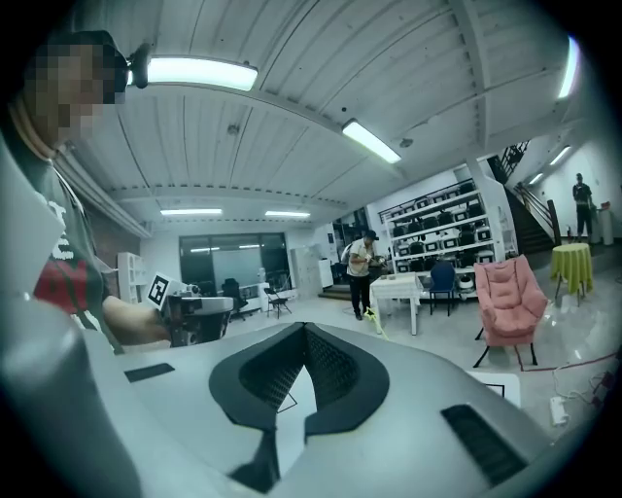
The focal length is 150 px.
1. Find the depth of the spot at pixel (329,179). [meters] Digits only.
2.89
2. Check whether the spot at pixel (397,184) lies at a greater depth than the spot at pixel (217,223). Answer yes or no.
no
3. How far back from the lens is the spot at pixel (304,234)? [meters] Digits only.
5.42
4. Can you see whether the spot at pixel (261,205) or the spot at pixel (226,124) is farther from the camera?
spot at pixel (261,205)
